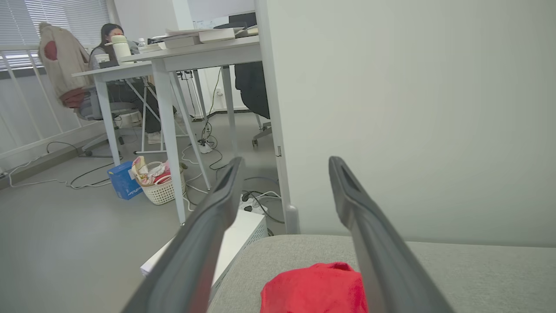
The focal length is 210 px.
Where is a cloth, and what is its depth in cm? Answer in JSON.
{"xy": [317, 288], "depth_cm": 24.8}
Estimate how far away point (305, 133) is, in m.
0.560
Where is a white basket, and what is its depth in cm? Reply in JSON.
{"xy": [159, 192], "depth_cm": 117.7}
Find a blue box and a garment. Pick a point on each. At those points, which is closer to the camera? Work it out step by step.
Blue box: pixel (128, 189), depth ≈ 127.3 cm
Garment: pixel (62, 53), depth ≈ 161.6 cm
Compare the depths: 127.3 < 161.6
Answer: blue box
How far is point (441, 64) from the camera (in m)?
0.405
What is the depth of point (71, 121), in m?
2.126
